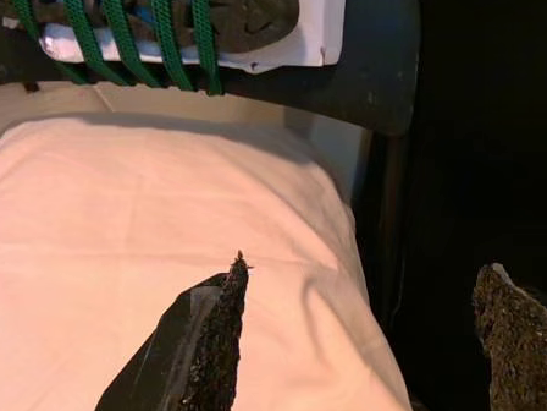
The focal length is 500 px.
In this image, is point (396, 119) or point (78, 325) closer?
point (78, 325)

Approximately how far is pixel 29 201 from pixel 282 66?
0.216 metres

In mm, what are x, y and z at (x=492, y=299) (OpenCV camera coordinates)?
(46, 19, 98)

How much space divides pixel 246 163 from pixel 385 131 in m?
0.123

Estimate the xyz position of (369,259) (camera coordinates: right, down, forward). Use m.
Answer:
(0.095, 0.053, 0.478)

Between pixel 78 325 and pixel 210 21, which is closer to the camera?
pixel 78 325

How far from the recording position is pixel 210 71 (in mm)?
410

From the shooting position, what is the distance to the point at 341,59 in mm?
406

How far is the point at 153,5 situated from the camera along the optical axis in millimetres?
383

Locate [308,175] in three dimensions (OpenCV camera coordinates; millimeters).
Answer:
(34, -28, 467)

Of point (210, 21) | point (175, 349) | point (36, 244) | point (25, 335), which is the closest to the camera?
point (175, 349)

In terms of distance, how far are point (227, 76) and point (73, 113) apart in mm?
187

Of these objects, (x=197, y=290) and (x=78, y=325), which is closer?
(x=197, y=290)

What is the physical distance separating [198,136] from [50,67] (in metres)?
0.137

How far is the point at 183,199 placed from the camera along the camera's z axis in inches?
14.72

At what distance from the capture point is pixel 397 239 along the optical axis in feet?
1.523

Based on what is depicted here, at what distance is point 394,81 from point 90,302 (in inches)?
11.08

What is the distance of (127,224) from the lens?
1.129 ft

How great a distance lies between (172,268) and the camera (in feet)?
1.031

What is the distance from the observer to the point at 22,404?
9.46 inches

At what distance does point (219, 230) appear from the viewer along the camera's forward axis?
1.146 ft

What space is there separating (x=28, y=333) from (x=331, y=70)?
0.289m

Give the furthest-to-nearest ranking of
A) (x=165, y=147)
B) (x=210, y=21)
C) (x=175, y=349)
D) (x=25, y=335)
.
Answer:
(x=165, y=147) > (x=210, y=21) > (x=25, y=335) > (x=175, y=349)
